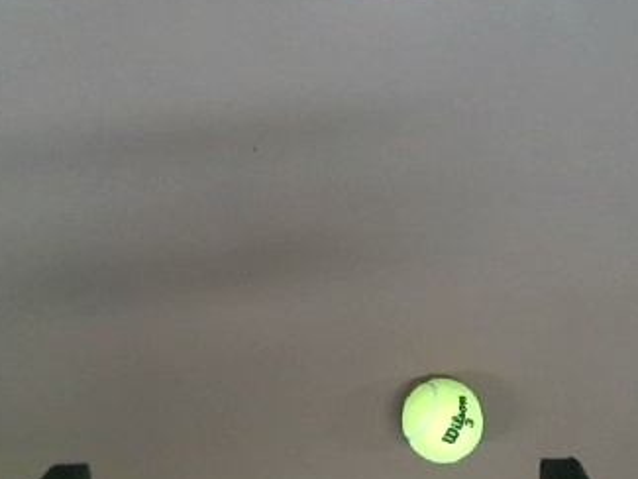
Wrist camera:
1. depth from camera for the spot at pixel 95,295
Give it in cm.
67.5 cm
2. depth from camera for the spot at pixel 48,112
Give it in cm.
62.6 cm
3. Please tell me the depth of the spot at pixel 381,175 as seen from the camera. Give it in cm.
62.2 cm
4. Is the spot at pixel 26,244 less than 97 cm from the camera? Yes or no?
yes
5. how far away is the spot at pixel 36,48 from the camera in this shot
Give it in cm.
61.0 cm
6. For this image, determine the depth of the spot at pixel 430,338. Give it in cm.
66.5 cm
